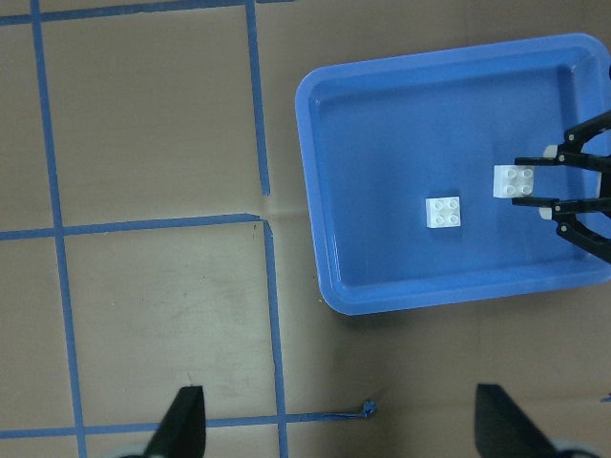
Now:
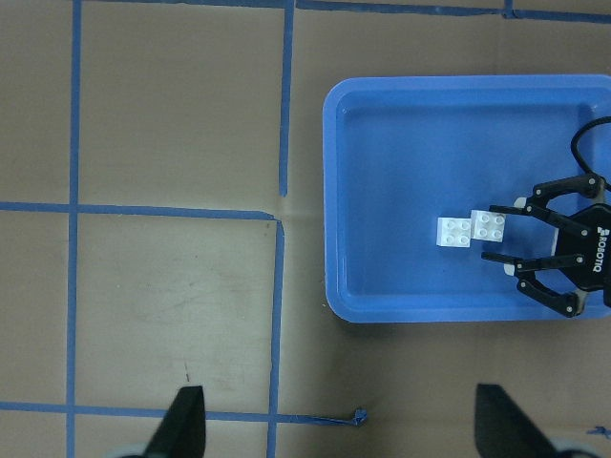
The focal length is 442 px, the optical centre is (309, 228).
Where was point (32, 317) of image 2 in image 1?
[32, 344]
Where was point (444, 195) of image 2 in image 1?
[429, 175]
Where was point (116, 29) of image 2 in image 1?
[79, 46]
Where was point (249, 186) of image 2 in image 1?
[231, 189]
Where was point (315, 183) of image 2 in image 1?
[297, 178]
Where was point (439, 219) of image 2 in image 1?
[427, 201]
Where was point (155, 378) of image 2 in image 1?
[160, 391]
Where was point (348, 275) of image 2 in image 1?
[341, 267]
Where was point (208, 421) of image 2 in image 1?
[217, 427]
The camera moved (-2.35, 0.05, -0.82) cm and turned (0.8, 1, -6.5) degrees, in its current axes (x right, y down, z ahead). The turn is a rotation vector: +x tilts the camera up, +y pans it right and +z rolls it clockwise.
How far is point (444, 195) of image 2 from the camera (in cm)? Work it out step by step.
Match in image 1: (429, 175)
Lens distortion: small
Corrected for the turn = (429, 175) rotated by (-0.8, -1, 6.5) degrees = (425, 195)
Shift in x = 425 - 444 = -19 px
Pixels from centre = 425 - 309 = 116 px
Depth = (focal length × move right - pixels from centre × move ahead) / shift = (442 × (-2.35) - 116 × (-0.82)) / (-19) = (-1038.7 - (-95.12)) / (-19) = -943.58 / (-19) = 49.7 cm
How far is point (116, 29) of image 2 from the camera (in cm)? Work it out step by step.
Match in image 1: (79, 46)
Lens distortion: small
Corrected for the turn = (79, 46) rotated by (-0.8, -1, 6.5) degrees = (92, 26)
Shift in x = 92 - 116 = -24 px
Pixels from centre = 92 - 309 = -217 px
Depth = (focal length × move right - pixels from centre × move ahead) / shift = (442 × (-2.35) - (-217) × (-0.82)) / (-24) = (-1038.7 - 177.94) / (-24) = -1216.64 / (-24) = 50.7 cm
